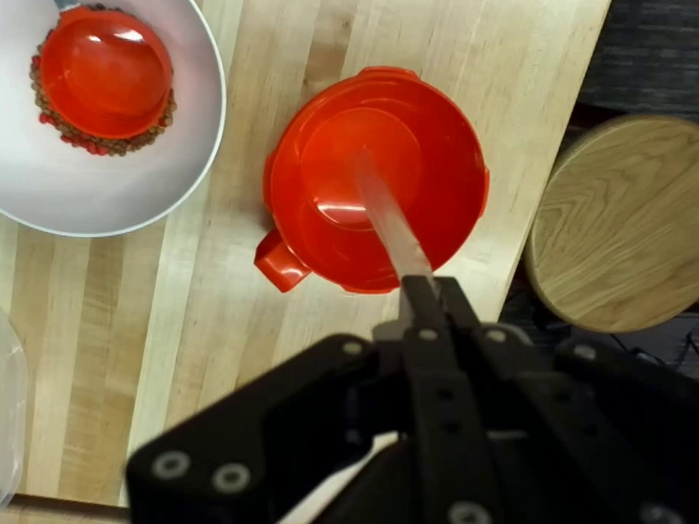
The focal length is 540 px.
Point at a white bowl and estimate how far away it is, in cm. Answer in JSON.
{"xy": [64, 192], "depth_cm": 36.1}
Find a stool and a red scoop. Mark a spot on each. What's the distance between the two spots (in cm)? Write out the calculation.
Stool: pixel (635, 221), depth ≈ 78.6 cm
Red scoop: pixel (105, 70), depth ≈ 35.1 cm
Difference in the image plane ≈ 58.8 cm
Depth difference = 78.6 − 35.1 = 43.5 cm
Distance = √(difference in the image plane² + depth difference²) = √(58.8² + 43.5²) = 73.1 cm
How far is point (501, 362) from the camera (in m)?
0.12
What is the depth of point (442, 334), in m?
0.13
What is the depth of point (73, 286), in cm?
42.5
